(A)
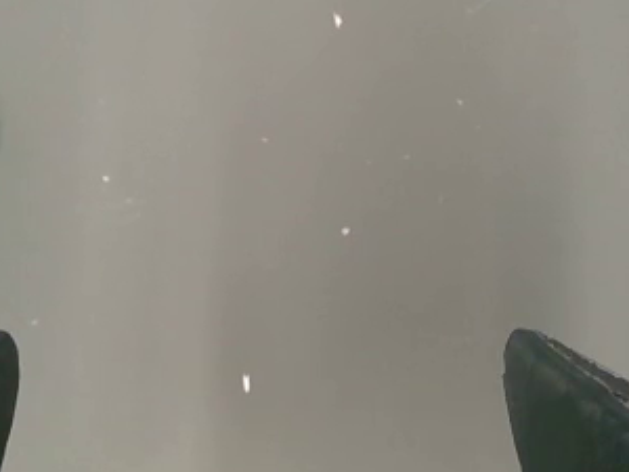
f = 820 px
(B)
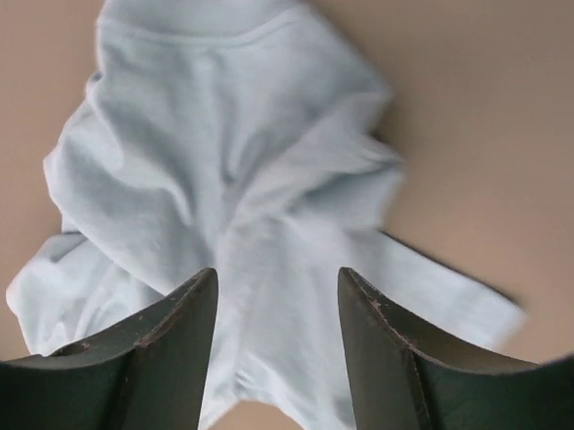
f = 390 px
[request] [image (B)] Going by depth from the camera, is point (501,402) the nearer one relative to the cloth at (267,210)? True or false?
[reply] true
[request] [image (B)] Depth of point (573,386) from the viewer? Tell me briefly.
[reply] 3.4 cm or so.
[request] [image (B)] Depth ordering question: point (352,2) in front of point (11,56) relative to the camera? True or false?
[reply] true
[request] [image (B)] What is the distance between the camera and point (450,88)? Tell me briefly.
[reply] That's 19.1 cm.
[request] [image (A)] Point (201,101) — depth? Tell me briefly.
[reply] Depth: 43.8 cm.
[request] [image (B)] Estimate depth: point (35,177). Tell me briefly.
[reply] Point (35,177) sits about 36.5 cm away.
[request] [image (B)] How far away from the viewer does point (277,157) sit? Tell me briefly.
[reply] About 24.3 cm.
